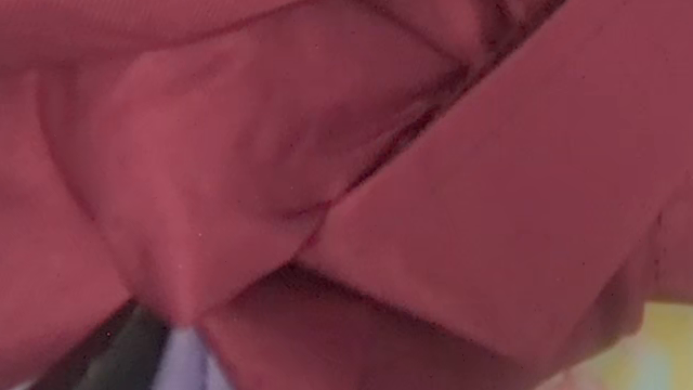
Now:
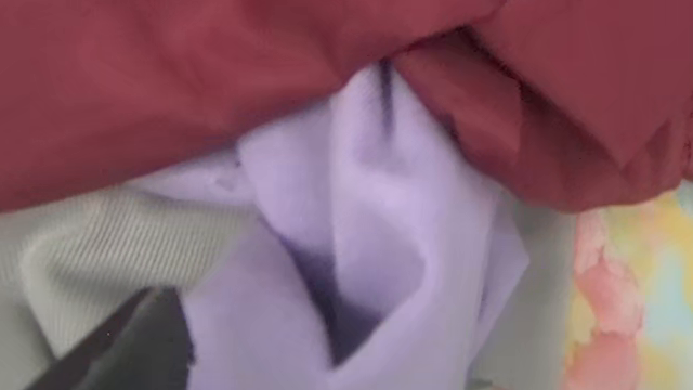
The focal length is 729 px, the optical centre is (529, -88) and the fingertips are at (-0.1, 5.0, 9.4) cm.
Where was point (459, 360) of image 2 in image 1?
out of view
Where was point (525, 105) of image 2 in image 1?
[386, 333]
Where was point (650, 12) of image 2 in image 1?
[570, 149]
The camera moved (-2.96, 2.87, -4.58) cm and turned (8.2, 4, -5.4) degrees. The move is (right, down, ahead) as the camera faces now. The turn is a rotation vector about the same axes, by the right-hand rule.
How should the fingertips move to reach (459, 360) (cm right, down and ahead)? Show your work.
Same point in image 1: out of view, so can't triangulate
Estimated depth: about 10.6 cm
Right of the camera: about -1.0 cm
Down from the camera: about 6.1 cm
Offset = (right, down, depth) - fingertips = (-1.0, 6.1, 10.6) - (-0.1, 5.0, 9.4) = (-0.9, 1.1, 1.2) cm
Would the fingertips close on that exact spot? maybe
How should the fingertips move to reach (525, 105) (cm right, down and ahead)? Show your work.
Same point in image 1: (386, 333)
Lens distortion: small
Without the rotation = (386, 333) rotated by (-8.2, -4, 5.4) degrees = (265, 475)
Shift in y = 475 - 105 = 370 px
Pixels from centre = 475 - (-88) = 563 px
Depth = (focal length * move down - pixels from centre * move ahead) / shift = (729 * 2.87 - 563 * (-4.58)) / 370 = (2092.23 - (-2578.54)) / 370 = 4670.77 / 370 = 12.6 cm
Right of the camera: about -0.1 cm
Down from the camera: about 3.1 cm
Offset = (right, down, depth) - fingertips = (-0.1, 3.1, 12.6) - (-0.1, 5.0, 9.4) = (0.0, -1.9, 3.2) cm
Would the fingertips close on that exact spot? no
